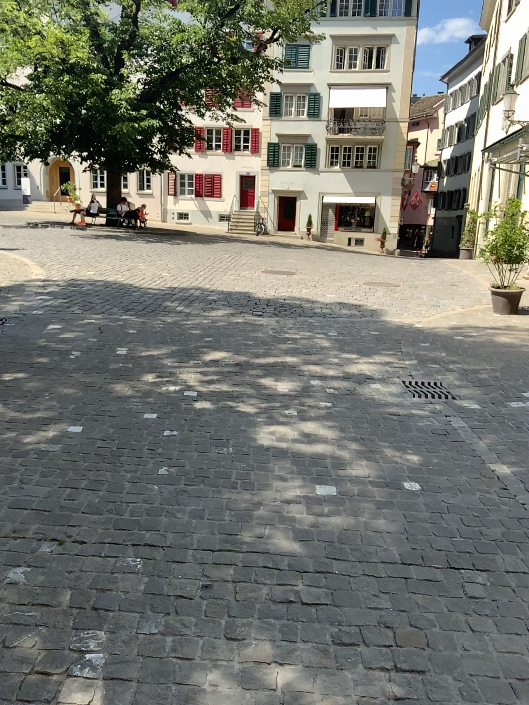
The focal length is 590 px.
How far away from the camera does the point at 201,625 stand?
6.57 ft

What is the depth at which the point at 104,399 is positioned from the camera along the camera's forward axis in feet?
13.9

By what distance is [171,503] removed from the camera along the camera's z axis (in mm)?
2814

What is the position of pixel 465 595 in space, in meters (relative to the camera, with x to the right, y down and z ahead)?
(0.77, 0.94, 2.26)

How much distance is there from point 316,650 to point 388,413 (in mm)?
2637

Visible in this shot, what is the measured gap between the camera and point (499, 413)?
4473mm

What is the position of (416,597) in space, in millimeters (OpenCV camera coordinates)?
(568, 934, 2221)

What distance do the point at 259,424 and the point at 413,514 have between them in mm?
1405

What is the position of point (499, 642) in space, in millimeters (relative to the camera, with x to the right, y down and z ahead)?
(802, 1003, 2025)

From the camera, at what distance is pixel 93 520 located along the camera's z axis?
8.58 ft

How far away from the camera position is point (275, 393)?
4691 millimetres

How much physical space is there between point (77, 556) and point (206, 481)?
2.84ft

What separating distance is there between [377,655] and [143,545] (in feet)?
3.42

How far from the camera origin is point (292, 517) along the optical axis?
276 cm

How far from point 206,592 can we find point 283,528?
573 millimetres

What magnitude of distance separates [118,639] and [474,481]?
2143 millimetres

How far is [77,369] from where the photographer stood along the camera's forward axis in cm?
489

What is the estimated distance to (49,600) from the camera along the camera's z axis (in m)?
2.08
